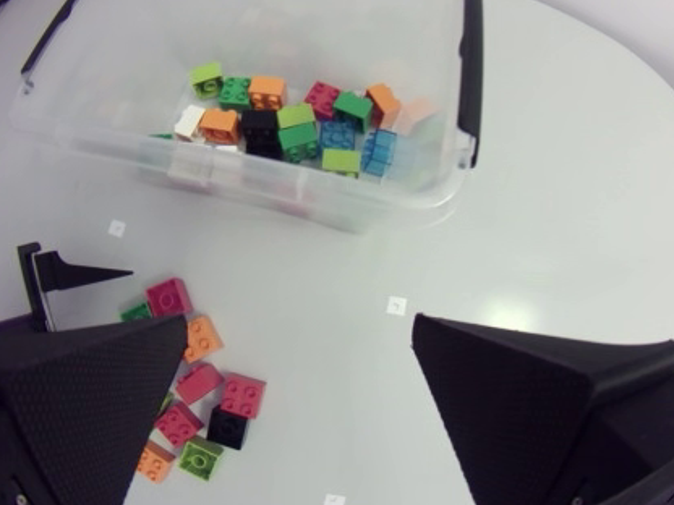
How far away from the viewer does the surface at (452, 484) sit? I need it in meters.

Looks like 0.292 meters.

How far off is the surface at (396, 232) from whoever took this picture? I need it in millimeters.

Around 328 millimeters.

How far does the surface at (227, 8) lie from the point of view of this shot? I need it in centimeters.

It's roughly 25.2 centimeters from the lens.

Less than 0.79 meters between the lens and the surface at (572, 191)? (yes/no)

Yes

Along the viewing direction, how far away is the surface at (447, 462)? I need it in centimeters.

Roughly 29.6 centimeters.

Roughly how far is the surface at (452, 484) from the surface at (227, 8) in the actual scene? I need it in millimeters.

Just about 479 millimeters.

